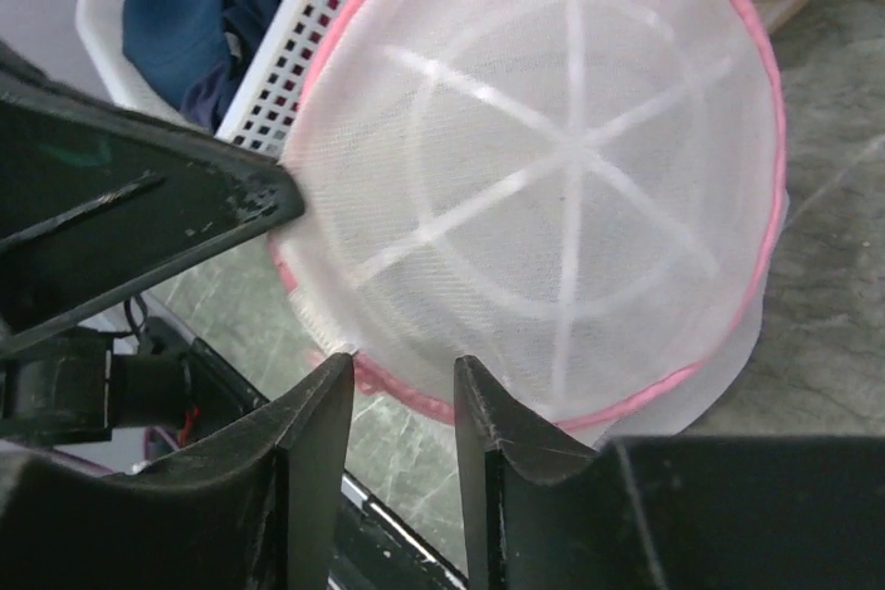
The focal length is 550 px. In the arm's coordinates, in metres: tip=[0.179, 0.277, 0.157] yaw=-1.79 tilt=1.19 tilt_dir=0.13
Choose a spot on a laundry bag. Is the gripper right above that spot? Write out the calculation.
Laundry bag: at (534, 151)
Spot straight below the gripper: (403, 367)
Offset right in the picture ≈ 0.039 m
Offset up in the picture ≈ 0.053 m
Picture right, in the arm's axes = (cos(yaw), sin(yaw)) = (cos(-1.79), sin(-1.79)) = (-0.217, -0.976)
Picture up, in the arm's axes = (-sin(yaw), cos(yaw)) = (0.976, -0.217)
Move = offset right · picture right + offset up · picture up = 0.039 · (-0.217, -0.976) + 0.053 · (0.976, -0.217) = (0.043, -0.050) m
New position = tip + move = (0.179, 0.277) + (0.043, -0.050) = (0.222, 0.227) m
Distance to move = √(0.043² + (-0.050)²) = 0.066 m
Lined up (within 0.02 m)? 0.066 ≥ 0.02, so no
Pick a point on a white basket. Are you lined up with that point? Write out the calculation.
White basket: at (260, 112)
Spot straight below the gripper: (403, 367)
Offset right in the picture ≈ -0.160 m
Offset up in the picture ≈ 0.157 m
Picture right, in the arm's axes = (cos(yaw), sin(yaw)) = (cos(-1.79), sin(-1.79)) = (-0.217, -0.976)
Picture up, in the arm's axes = (-sin(yaw), cos(yaw)) = (0.976, -0.217)
Move = offset right · picture right + offset up · picture up = -0.160 · (-0.217, -0.976) + 0.157 · (0.976, -0.217) = (0.188, 0.122) m
New position = tip + move = (0.179, 0.277) + (0.188, 0.122) = (0.367, 0.399) m
Distance to move = √(0.188² + 0.122²) = 0.224 m
Lined up (within 0.02 m)? 0.224 ≥ 0.02, so no
